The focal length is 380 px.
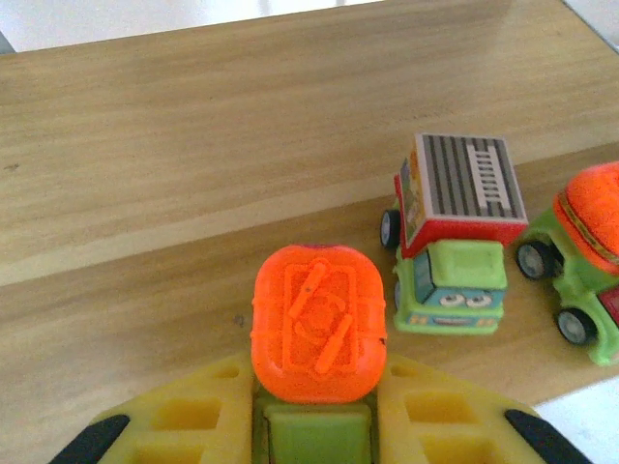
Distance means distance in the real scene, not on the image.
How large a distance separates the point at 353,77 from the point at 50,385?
157mm

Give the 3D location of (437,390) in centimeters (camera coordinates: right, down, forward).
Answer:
(2.4, 3.0, 7.1)

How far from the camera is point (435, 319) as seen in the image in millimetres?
103

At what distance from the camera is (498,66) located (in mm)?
177

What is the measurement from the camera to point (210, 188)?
0.450ft

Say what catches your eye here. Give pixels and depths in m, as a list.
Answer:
- striped-roof truck (455, 232): 0.095 m
- orange-topped car (585, 242): 0.103 m
- orange-topped toy (314, 323): 0.067 m

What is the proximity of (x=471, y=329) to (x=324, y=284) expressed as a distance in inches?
2.32

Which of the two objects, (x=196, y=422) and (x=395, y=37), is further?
(x=395, y=37)

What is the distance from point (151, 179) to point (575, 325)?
0.146 meters

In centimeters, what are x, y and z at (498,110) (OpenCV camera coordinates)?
(8.1, -5.2, 16.2)

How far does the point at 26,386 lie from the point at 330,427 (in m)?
0.090

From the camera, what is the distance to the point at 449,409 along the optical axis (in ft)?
0.231

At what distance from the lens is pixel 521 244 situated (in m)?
0.125

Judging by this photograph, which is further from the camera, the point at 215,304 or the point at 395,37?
the point at 395,37

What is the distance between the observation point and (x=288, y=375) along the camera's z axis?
0.209 feet

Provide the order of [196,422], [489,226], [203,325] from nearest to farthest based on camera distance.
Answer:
[196,422] → [489,226] → [203,325]

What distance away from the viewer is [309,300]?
0.068 metres

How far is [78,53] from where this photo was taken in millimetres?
171
